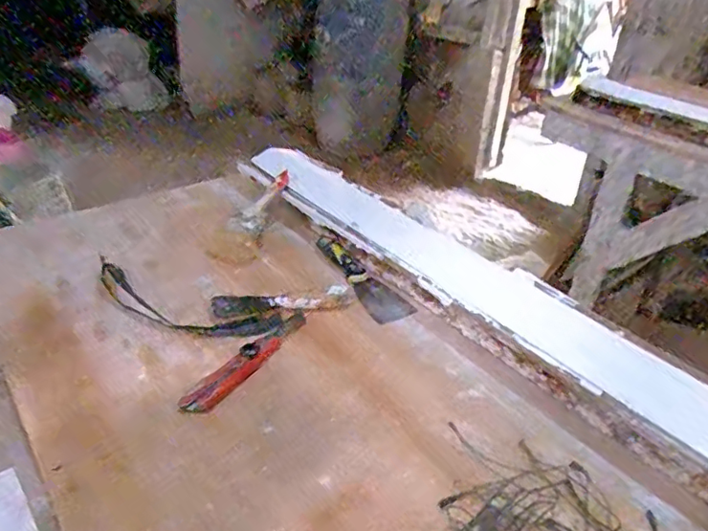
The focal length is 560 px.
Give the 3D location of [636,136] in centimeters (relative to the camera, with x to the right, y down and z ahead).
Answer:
(64.9, -29.7, 134.1)

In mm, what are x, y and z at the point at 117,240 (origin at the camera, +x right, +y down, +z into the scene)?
(-387, -40, 900)

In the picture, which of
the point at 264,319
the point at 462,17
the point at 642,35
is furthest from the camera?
the point at 462,17

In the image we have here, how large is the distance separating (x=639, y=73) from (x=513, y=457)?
199.6cm

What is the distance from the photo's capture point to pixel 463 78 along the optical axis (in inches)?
108.35

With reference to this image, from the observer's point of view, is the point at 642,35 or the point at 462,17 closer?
the point at 642,35

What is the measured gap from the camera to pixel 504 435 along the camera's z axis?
1.824 ft

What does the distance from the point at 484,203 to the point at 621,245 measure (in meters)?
1.349

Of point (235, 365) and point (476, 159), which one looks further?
point (476, 159)

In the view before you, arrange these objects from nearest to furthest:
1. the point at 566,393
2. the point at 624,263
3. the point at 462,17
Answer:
the point at 566,393, the point at 624,263, the point at 462,17

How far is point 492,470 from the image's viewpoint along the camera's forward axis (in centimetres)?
52.0

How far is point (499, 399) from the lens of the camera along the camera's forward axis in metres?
0.601

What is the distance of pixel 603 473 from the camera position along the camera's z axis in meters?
0.524

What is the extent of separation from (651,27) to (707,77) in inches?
11.02

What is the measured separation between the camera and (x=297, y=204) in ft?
2.815

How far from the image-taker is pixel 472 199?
278.0cm

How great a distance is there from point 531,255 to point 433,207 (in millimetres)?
537

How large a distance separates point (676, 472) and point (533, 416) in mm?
128

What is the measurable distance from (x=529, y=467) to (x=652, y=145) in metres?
1.035

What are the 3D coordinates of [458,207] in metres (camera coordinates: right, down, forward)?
(0.494, -0.276, 2.717)

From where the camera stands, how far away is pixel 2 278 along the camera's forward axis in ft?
2.767

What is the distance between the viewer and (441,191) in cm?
279.0

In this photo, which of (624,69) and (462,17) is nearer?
(624,69)
